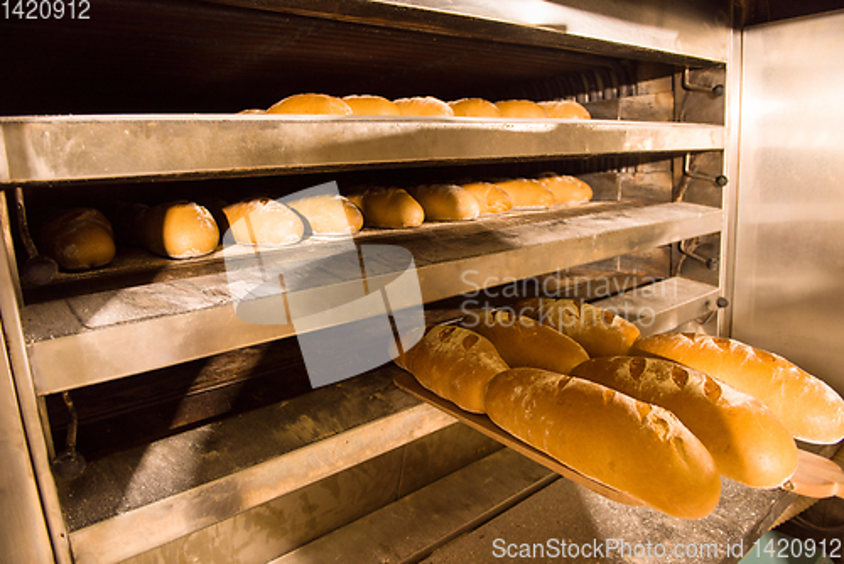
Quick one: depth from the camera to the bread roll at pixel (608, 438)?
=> About 0.625 m
